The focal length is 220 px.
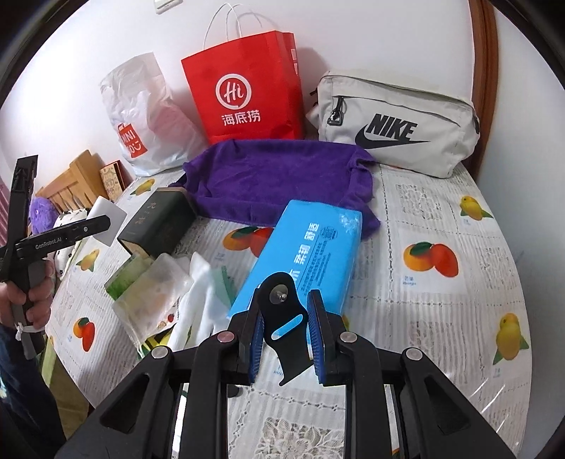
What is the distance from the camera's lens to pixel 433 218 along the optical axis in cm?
28.0

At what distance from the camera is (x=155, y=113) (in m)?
0.37

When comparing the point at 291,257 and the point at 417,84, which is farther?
the point at 417,84

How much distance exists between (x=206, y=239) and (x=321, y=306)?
0.858 feet

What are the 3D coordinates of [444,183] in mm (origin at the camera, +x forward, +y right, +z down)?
(335, 310, -113)

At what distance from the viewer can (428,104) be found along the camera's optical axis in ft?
0.93

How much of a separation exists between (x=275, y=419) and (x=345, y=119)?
46.5 cm

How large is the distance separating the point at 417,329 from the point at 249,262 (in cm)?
21.7

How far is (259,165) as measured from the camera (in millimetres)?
426

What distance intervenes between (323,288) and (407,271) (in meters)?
0.13

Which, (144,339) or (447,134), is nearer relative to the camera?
(144,339)

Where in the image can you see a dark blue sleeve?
(21,406)

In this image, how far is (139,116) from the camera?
35.0 cm

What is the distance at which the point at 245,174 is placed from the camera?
41.1cm

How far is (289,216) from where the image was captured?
0.24 meters

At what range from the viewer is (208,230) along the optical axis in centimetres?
32.7

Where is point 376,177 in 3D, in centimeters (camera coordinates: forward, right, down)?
(35.7, 16.0, -11.3)
